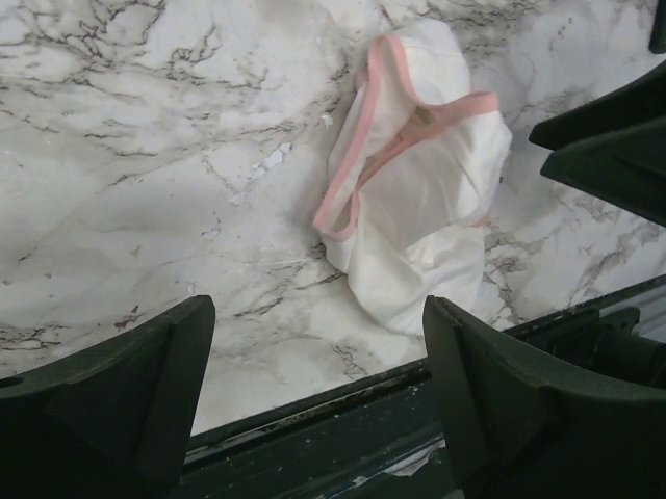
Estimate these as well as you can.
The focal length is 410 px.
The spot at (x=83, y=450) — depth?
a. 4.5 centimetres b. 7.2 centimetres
b
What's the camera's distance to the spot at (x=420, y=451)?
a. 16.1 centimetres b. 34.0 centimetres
b
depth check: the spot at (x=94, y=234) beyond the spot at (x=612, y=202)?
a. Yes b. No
b
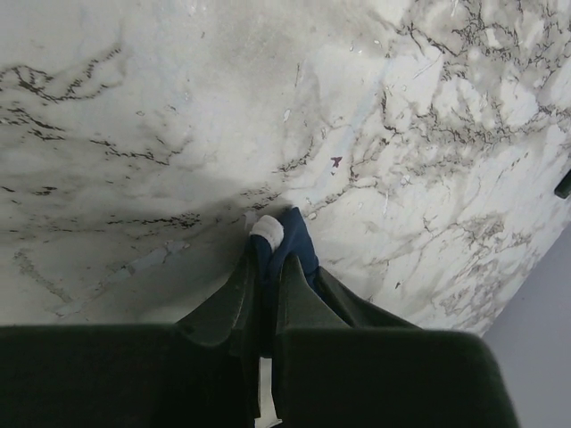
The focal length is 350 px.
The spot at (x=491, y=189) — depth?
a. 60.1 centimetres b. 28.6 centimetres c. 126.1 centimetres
b
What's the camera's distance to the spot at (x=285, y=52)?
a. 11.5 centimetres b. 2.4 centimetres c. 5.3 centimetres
a
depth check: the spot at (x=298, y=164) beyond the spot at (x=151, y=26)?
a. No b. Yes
b
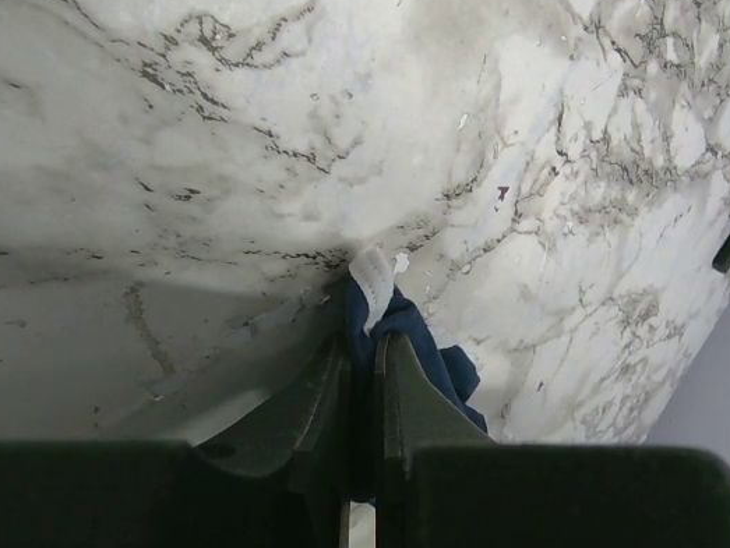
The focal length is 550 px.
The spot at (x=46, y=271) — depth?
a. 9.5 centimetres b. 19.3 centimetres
a
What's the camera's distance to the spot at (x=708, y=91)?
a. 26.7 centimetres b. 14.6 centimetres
a
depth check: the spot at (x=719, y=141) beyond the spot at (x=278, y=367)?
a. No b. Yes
b
